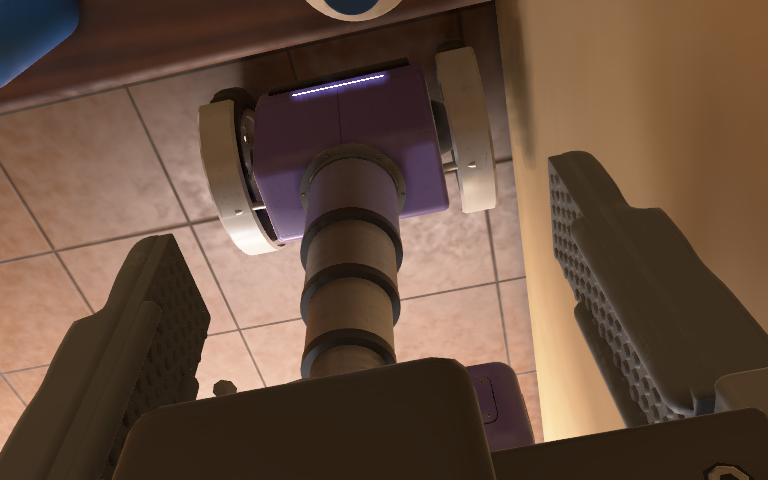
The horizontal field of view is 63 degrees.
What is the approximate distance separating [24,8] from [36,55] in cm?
3.6

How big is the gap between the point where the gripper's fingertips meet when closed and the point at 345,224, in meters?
0.798

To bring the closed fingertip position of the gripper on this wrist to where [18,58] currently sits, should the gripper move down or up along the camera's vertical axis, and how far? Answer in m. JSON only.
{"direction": "up", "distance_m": 0.134}

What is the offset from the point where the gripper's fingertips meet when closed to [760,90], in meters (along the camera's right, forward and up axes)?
(0.226, 0.215, 0.089)

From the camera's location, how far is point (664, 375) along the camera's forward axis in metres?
0.090

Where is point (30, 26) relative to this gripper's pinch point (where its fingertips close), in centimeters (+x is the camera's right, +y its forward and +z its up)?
(-26.5, 32.2, 16.3)

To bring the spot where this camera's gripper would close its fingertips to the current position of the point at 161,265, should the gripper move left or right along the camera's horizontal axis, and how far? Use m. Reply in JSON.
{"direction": "left", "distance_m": 0.047}

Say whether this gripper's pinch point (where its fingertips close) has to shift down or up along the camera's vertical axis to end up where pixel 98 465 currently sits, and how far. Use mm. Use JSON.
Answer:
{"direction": "down", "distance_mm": 35}

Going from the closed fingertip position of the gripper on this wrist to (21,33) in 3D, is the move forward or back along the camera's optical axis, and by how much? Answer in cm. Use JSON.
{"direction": "forward", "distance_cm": 30.9}

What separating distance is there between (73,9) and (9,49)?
11.9 centimetres

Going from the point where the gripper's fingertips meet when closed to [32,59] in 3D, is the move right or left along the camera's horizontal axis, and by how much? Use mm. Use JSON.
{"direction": "left", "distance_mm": 271}

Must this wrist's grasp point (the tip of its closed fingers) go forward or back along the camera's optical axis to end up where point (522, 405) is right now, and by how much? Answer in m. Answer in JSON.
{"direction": "forward", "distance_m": 0.365}

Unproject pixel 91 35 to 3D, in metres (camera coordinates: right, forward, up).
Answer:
(-0.269, 0.580, 0.188)

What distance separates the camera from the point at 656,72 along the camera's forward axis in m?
0.527

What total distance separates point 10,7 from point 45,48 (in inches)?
1.93

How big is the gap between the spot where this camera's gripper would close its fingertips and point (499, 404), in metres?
0.398

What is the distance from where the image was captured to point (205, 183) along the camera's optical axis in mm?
1573

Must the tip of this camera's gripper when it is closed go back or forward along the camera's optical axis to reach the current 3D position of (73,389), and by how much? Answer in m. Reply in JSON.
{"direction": "back", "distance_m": 0.048}

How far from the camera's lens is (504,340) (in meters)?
1.901

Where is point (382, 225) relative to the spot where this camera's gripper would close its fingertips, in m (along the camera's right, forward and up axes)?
(0.002, 0.815, 0.023)
